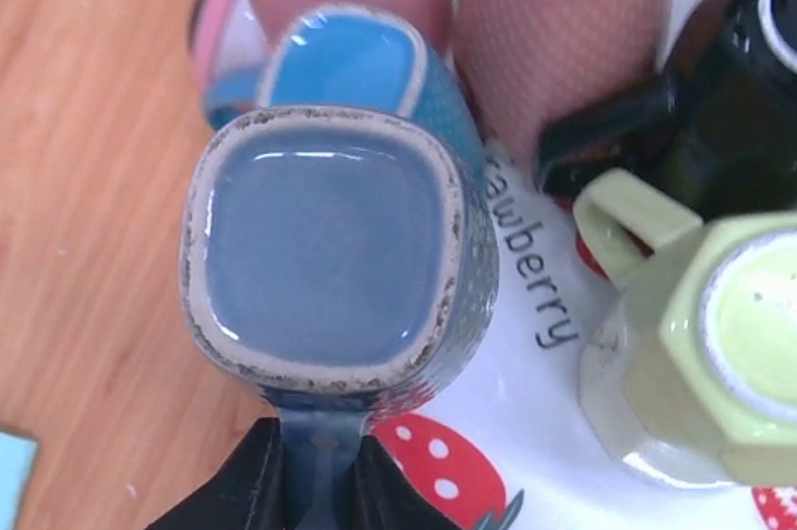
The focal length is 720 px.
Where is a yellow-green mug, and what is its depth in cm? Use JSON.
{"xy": [758, 361], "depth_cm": 17.3}
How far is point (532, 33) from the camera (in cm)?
22.3
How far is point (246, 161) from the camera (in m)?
0.111
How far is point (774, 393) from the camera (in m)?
0.170
